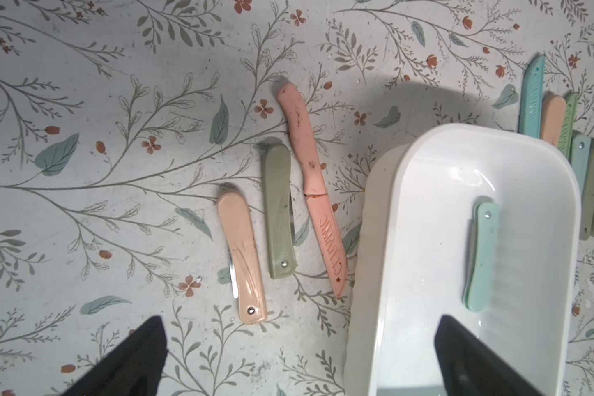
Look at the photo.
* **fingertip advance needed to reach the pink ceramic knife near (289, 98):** 15.7 centimetres
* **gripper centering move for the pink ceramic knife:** 0.7 centimetres left, 3.8 centimetres up
